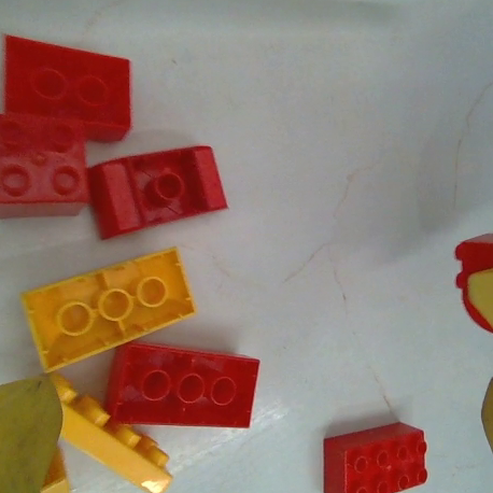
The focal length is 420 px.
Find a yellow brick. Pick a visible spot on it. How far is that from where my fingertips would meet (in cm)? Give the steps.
Where the fingertips would meet: pixel (270, 399), depth ≈ 9.4 cm
Yellow brick: pixel (86, 314), depth ≈ 16.8 cm
Ahead = object depth − fingertip depth = 16.8 − 9.4 = 7.4 cm
Right of the fingertips ≈ -7.2 cm
Down from the fingertips ≈ -0.6 cm
Total distance = √(ahead² + right² + down²) = √(7.4² + (-7.2)² + (-0.6)²) = 10.3 cm
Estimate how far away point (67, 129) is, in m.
0.154
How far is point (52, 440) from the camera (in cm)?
9.2
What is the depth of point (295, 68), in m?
0.257
